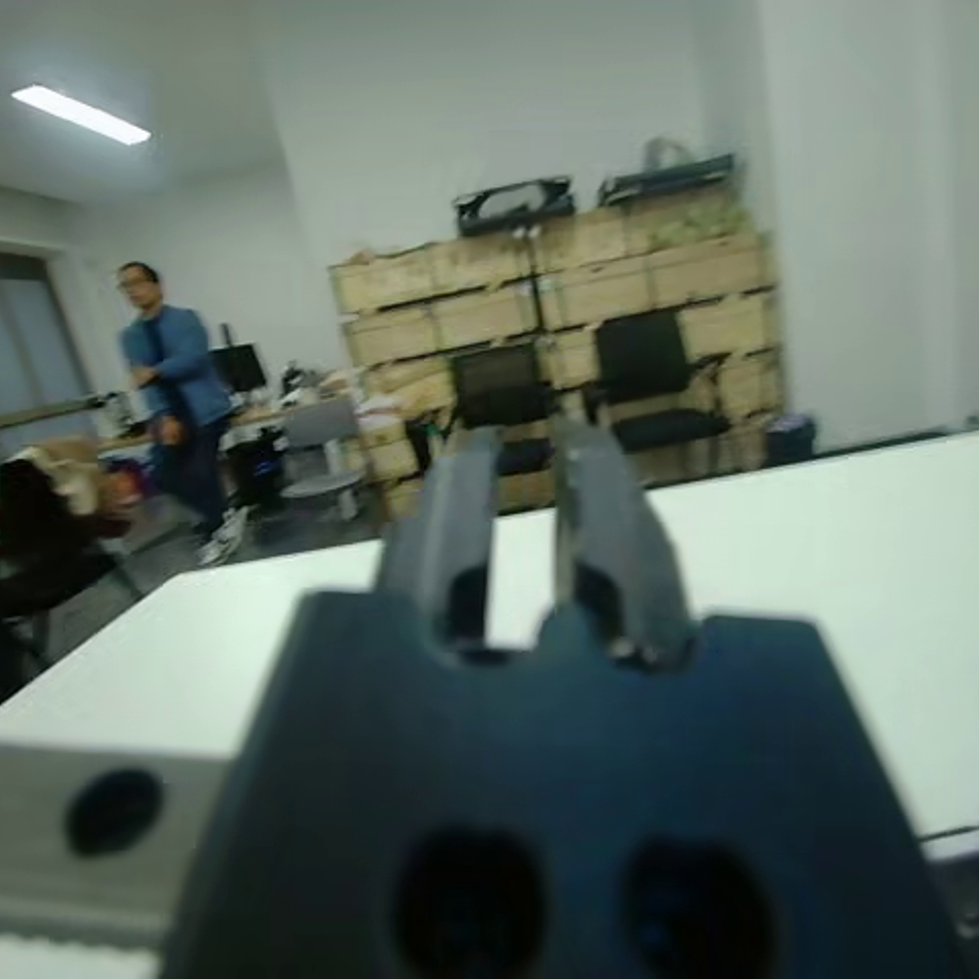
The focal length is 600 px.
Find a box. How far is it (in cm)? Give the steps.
Location: (720, 266)
Opposite edges: (650, 281), (764, 258)
Span in the image = sqrt((764 - 650)**2 + (281 - 258)**2) = 116 px
Physical span ~ 55.3 cm
Depth = focal length * physical span / span in the image = 600 * 55.3 / 116 = 286.0 cm
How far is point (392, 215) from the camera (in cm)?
305.0
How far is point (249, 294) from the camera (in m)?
3.851
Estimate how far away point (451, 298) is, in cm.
300.2
